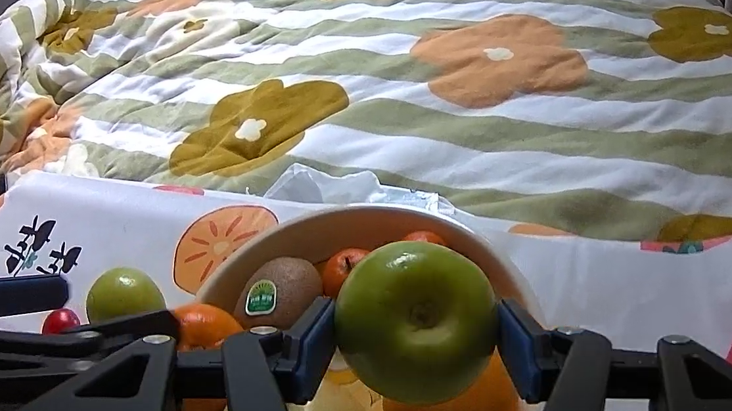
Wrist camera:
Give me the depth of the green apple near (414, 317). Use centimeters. approximately 12.2 centimeters
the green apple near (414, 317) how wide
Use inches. approximately 1.7 inches
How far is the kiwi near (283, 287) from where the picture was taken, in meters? approximately 0.253 meters
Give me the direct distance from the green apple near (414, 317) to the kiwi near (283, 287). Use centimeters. approximately 14.9 centimeters
